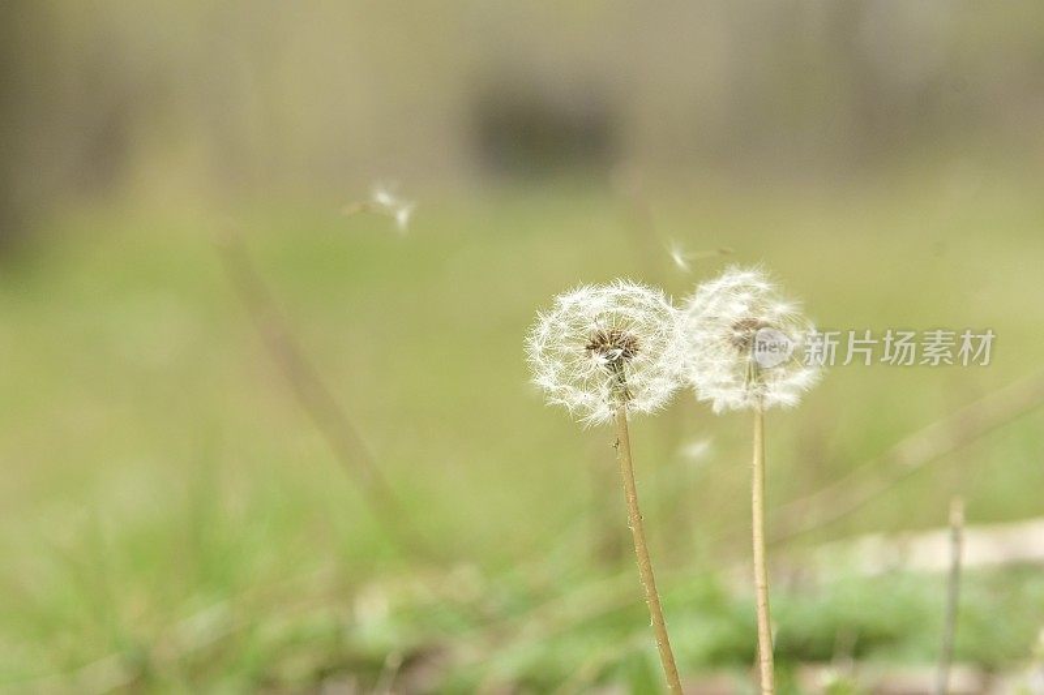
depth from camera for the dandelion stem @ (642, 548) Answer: I'd say 475 mm.
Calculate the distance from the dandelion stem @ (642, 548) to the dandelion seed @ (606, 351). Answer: 53 mm
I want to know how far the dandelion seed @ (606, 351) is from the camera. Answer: Around 483 mm.
